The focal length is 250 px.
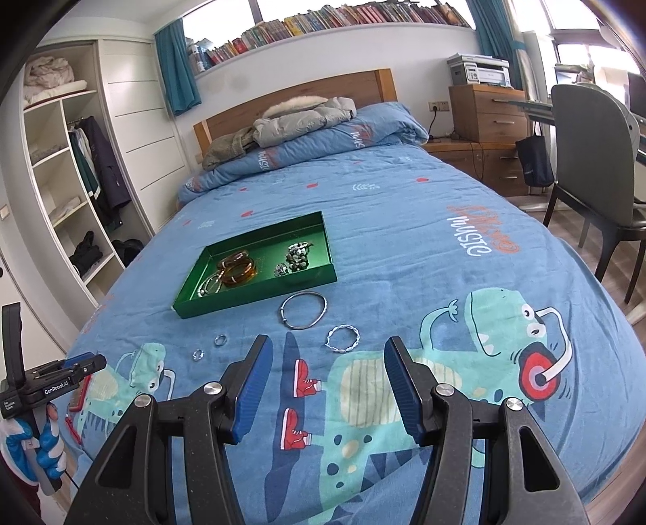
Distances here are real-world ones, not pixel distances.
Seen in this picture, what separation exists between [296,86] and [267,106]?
0.256 meters

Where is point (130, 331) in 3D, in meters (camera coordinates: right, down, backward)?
(-0.444, 0.126, -0.415)

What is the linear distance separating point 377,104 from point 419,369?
171.8 cm

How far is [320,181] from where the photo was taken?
88.5 cm

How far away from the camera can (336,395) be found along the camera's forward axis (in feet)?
0.796

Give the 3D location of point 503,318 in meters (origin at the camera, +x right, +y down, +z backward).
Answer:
(0.214, 0.052, -0.249)

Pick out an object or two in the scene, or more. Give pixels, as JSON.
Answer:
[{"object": "silver bangle", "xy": [303, 309]}]

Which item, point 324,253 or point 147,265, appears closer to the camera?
point 324,253

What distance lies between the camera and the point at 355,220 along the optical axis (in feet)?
1.790

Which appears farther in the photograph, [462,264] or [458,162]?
[458,162]

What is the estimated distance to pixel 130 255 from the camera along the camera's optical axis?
131.0cm

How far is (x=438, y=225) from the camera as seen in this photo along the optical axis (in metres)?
0.448

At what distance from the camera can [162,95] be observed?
4.371ft

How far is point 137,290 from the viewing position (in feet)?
1.863

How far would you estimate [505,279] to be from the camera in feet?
0.959

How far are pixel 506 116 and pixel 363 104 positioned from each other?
104.3 centimetres

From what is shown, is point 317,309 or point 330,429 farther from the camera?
point 317,309

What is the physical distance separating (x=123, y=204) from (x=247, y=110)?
43.85 inches
